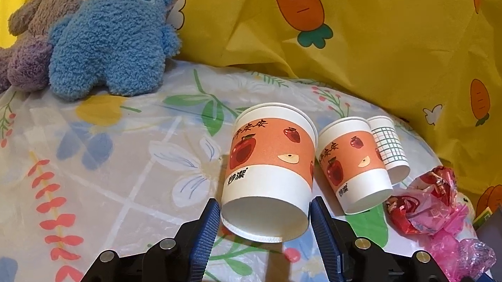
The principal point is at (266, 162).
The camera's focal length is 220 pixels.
Identify the large orange-and-white paper cup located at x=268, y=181 and give its position relative to the camera as x, y, z in mm, using the axes x right, y up, z forward.
Answer: 2, -16, 110
Please provide the camera-relative position of the blue plush as an (x, y, z) triple in mm, using the convention x right, y up, z forward.
Answer: -171, 126, 183
